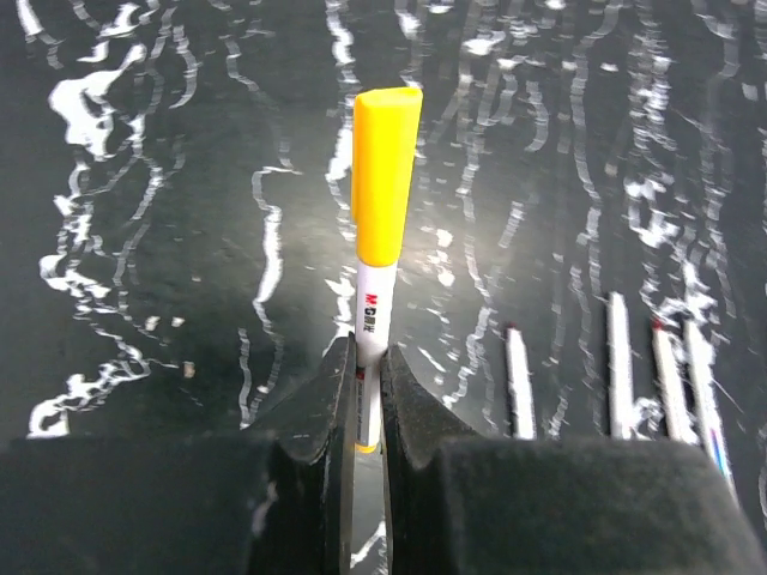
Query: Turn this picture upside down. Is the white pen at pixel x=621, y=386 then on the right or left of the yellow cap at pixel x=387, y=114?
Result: Left
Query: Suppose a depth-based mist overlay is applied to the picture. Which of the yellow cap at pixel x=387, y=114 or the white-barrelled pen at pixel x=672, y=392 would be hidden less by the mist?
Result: The yellow cap
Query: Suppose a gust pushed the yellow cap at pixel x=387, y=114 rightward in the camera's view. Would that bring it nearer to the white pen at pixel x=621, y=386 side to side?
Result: Yes
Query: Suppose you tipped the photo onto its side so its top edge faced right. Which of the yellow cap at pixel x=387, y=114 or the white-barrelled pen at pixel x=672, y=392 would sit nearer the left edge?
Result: The white-barrelled pen
